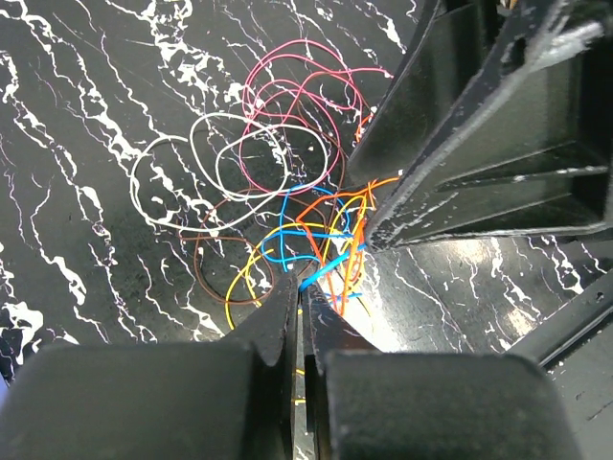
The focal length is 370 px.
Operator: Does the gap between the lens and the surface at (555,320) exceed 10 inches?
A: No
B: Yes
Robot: B
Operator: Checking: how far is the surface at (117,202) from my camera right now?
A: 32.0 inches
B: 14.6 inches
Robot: B
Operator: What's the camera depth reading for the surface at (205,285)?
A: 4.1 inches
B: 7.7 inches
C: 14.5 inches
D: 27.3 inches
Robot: C
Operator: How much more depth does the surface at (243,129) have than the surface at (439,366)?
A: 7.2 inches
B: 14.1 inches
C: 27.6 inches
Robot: B
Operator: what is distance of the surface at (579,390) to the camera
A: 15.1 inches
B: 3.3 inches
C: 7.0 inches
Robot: A
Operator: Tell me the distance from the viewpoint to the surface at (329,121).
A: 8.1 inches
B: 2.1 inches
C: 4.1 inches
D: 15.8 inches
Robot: D
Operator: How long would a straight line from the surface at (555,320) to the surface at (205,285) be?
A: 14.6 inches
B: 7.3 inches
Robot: A
